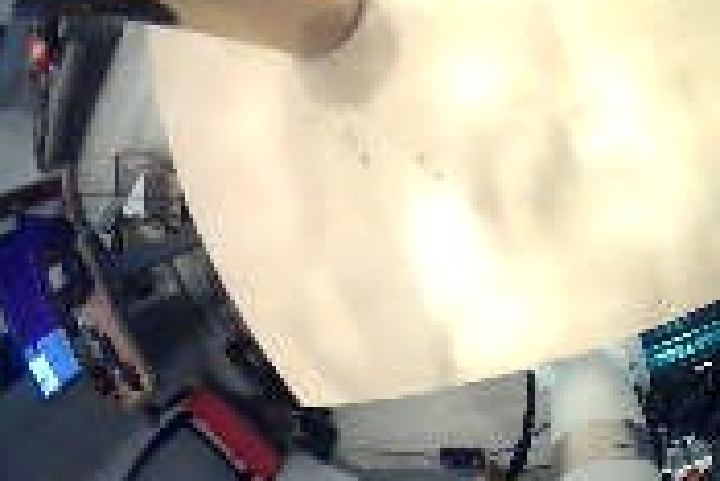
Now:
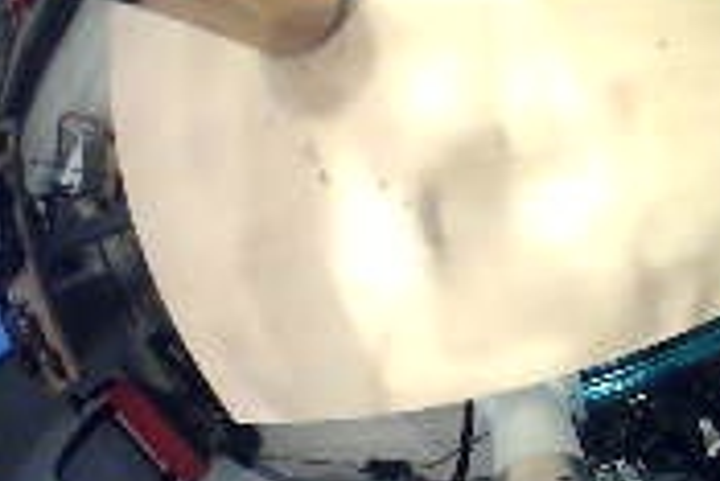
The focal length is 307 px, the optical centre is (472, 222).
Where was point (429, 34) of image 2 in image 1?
[446, 12]
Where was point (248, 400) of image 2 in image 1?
[315, 384]
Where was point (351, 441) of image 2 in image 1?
[426, 432]
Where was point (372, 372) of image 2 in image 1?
[431, 346]
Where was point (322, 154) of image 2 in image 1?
[361, 140]
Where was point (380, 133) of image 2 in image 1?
[414, 112]
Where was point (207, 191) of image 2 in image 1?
[262, 190]
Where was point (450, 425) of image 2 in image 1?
[516, 408]
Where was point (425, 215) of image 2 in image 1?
[467, 185]
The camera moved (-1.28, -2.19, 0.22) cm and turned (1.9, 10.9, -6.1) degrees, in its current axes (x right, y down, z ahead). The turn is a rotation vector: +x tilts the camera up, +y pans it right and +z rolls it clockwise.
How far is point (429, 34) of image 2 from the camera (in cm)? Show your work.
Match in image 1: (446, 12)
Lens distortion: too large to triangulate
Depth: about 23.1 cm
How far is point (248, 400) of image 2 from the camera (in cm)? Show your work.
Match in image 1: (315, 384)
Lens distortion: too large to triangulate
Depth: about 31.9 cm
